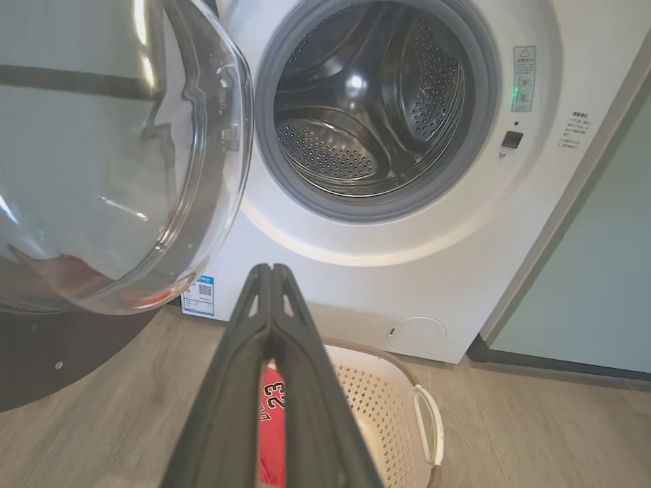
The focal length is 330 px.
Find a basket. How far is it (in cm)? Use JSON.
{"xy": [386, 395], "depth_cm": 54.0}
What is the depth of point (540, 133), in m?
0.442
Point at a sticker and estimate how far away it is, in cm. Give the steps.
Position in the image: (524, 53)
Endpoints: (522, 111), (525, 46)
Apparent span = sqrt((525 - 522)^2 + (111 - 46)^2) = 65 px
Physical span: about 8.0 cm
Depth = focal length * physical span / apparent span = 330 * 8.0 / 65 = 40.6 cm
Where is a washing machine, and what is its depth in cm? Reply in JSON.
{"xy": [494, 65], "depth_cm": 41.4}
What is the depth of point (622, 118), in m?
0.412
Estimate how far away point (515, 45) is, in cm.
39.9
